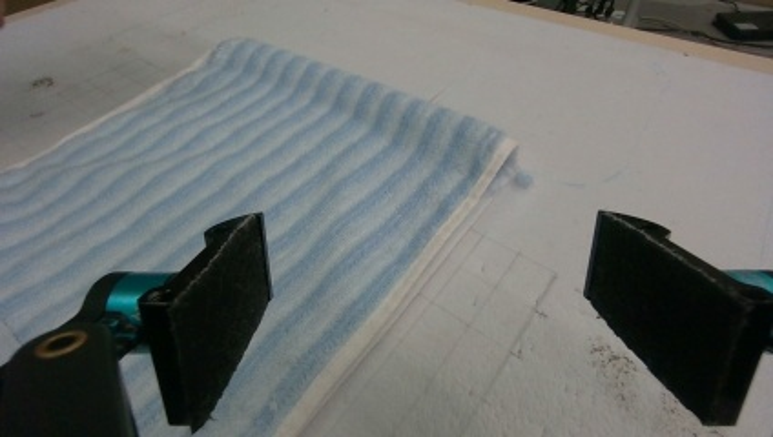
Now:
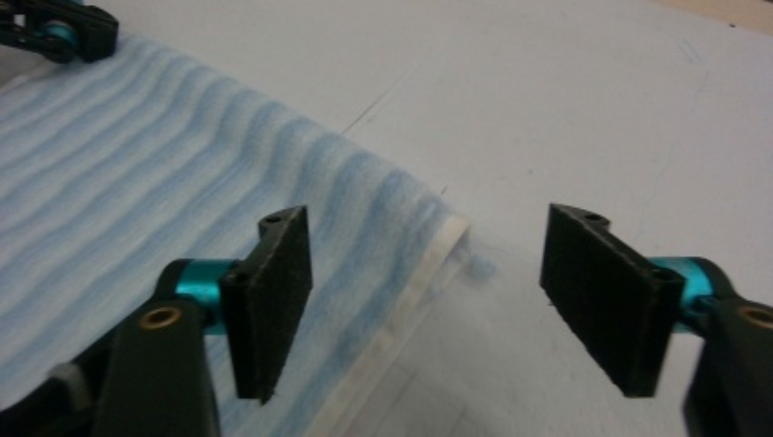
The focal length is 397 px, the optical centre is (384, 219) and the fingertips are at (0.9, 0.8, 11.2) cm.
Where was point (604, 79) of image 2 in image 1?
[597, 82]
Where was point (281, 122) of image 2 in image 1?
[385, 93]
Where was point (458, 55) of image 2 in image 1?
[496, 66]
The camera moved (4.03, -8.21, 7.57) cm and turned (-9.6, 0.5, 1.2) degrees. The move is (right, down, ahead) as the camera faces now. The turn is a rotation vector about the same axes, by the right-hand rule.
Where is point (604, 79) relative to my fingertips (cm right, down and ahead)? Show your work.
In image 1: (597, 82)
Lens distortion: small
With the camera's turn undone = (597, 82) rotated by (9.6, -0.5, -1.2) degrees = (605, -2)
Shift in y = -2 - 79 = -81 px
Pixels from centre = -2 - 219 = -221 px
Depth = (focal length · move down - pixels from centre · move ahead) / shift = (397 · (-8.21) - (-221) · 7.57) / (-81) = (-3259.37 - (-1672.97)) / (-81) = -1586.4 / (-81) = 19.6 cm
Right of the camera = (x - centre x) · depth / focal length = (604 - 384) · 19.6 / 397 = 10.9 cm
Down from the camera = (y - centre y) · depth / focal length = (79 - 219) · 19.6 / 397 = -6.9 cm
From the fingertips = (right, down, depth) - fingertips = (10.9, -6.9, 19.6) - (0.9, 0.8, 11.2) = (10.0, -7.7, 8.4) cm
Between the fingers? no
